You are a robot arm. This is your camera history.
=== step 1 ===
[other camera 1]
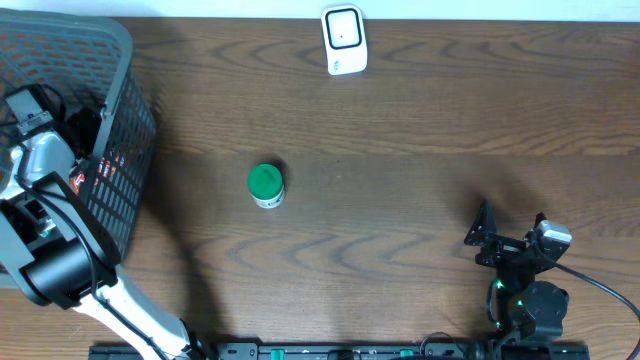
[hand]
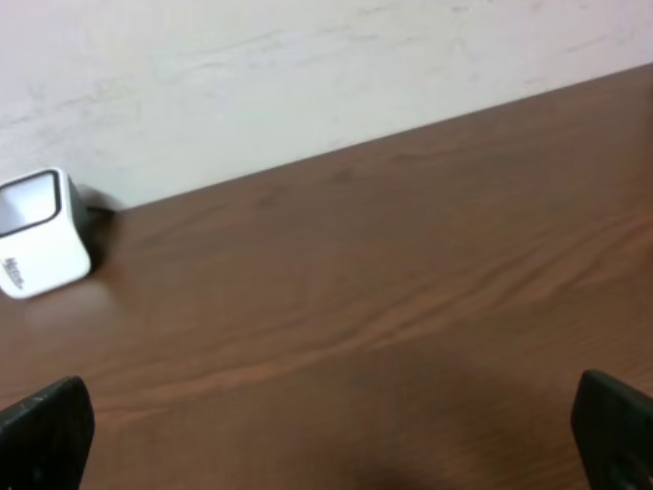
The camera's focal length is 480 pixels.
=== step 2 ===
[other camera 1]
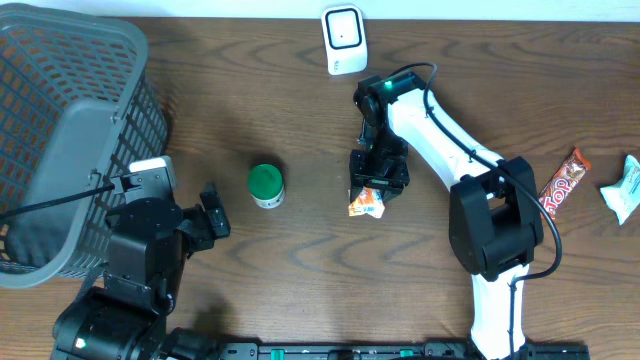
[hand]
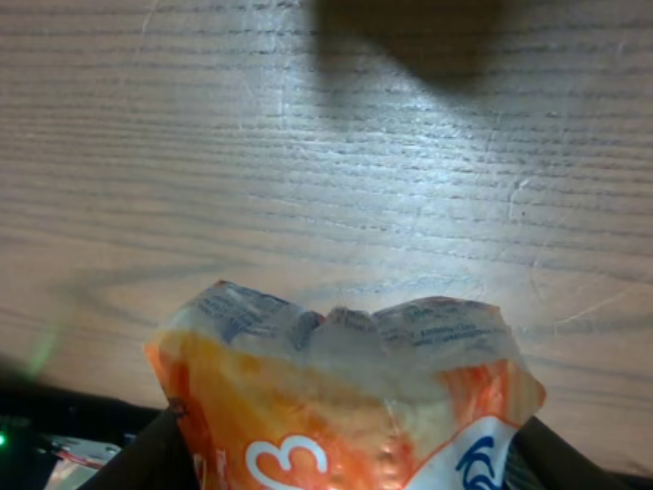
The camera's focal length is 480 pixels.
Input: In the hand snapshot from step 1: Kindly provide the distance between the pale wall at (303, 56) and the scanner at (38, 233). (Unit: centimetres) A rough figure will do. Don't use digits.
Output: Thirty-three centimetres
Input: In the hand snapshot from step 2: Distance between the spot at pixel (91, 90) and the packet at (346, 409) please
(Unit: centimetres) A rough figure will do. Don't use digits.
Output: Eleven centimetres
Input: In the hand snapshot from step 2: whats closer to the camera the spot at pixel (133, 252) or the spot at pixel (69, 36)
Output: The spot at pixel (69, 36)
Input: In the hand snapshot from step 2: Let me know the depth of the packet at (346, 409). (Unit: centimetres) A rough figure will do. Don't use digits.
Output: Seven centimetres
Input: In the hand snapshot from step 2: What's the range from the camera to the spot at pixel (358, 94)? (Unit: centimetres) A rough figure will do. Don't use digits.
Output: Twelve centimetres
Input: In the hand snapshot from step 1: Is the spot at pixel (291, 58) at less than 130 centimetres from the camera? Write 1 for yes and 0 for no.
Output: 1
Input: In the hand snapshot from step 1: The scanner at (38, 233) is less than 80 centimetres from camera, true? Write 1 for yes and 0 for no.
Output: 1
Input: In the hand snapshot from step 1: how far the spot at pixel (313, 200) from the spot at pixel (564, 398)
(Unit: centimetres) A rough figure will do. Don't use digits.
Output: Thirty-two centimetres
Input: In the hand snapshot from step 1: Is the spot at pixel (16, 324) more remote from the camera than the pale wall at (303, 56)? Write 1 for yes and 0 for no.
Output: 0
